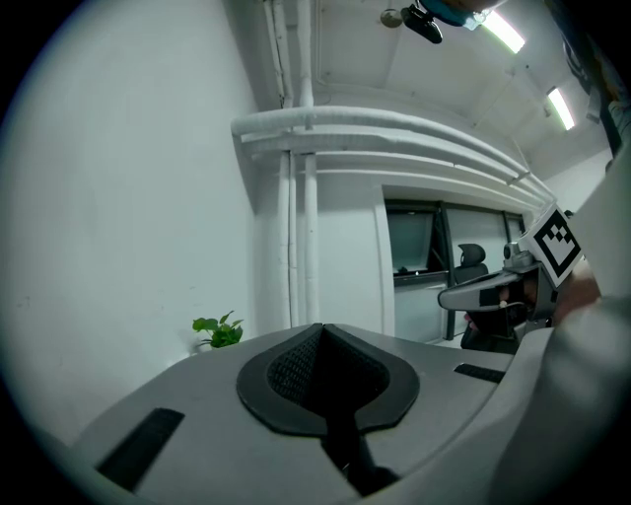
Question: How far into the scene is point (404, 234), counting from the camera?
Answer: 1.558 m

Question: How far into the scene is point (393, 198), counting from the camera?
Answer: 1.449 m

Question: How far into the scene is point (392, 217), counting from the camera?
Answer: 1.495 m

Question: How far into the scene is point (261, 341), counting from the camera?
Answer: 0.082 m

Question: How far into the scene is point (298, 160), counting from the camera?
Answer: 1.076 m

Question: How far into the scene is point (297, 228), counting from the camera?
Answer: 1.032 m

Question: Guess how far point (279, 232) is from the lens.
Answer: 0.956 m

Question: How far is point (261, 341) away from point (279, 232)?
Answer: 0.921 m

